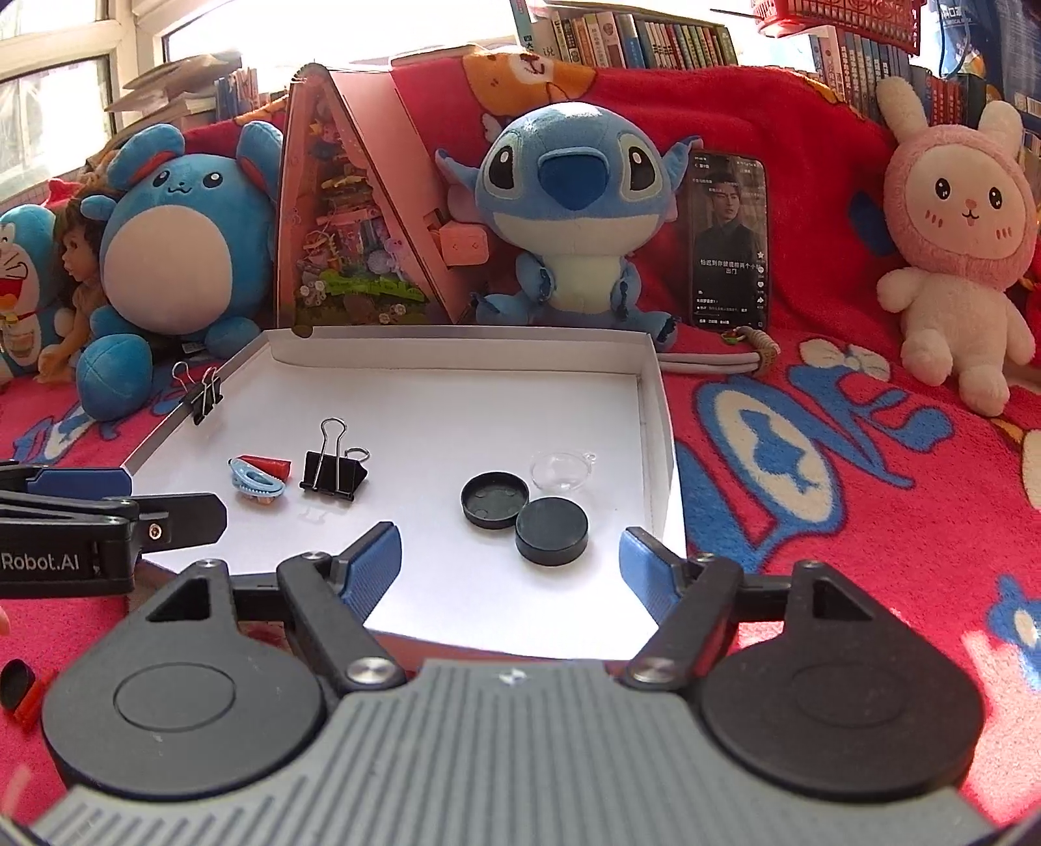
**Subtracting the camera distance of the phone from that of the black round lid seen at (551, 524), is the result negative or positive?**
negative

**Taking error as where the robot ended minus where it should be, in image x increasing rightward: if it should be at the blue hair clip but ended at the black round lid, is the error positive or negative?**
positive

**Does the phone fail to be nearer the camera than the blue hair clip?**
yes

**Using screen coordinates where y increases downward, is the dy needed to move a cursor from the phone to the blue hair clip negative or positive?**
positive

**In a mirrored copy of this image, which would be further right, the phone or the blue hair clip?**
the blue hair clip

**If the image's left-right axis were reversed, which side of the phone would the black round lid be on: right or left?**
right

